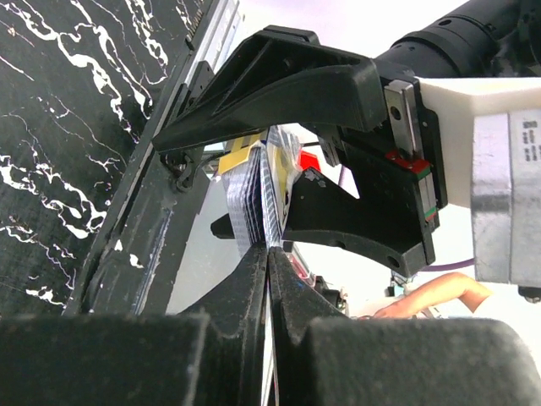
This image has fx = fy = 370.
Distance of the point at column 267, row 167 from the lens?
15.6 centimetres.
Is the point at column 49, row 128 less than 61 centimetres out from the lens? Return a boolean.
True
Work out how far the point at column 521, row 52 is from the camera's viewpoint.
15.5 centimetres.
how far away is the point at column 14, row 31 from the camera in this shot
29.9 centimetres.
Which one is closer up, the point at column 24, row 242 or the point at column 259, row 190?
The point at column 259, row 190.
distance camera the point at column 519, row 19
15.7 centimetres.
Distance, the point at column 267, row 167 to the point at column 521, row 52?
12.0 centimetres.
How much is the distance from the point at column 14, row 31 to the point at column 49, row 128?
8.0 centimetres.
